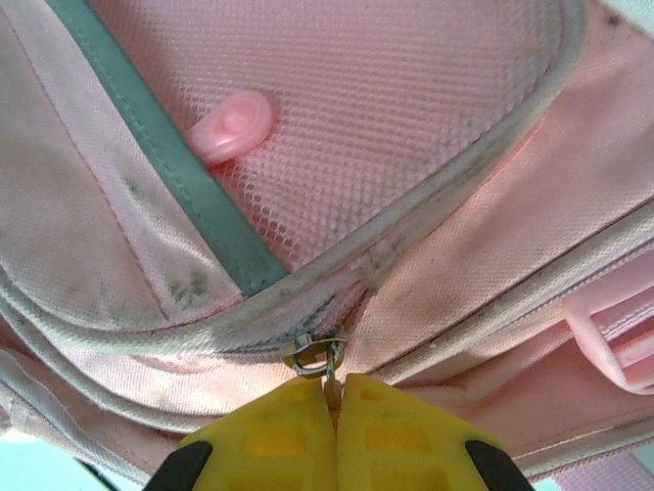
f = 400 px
1. I want to know how far the slider at (309, 354) is from point (442, 56).
7.9 cm
2. How far does point (472, 73) sit from point (336, 275)?
5.8 cm
3. How much distance separates the camera from point (472, 73)?
9.5 cm
4. How far off is the slider at (309, 354) from whoever took this picture?
9.4 cm
5. Find the depth of point (336, 275).
9.0 cm
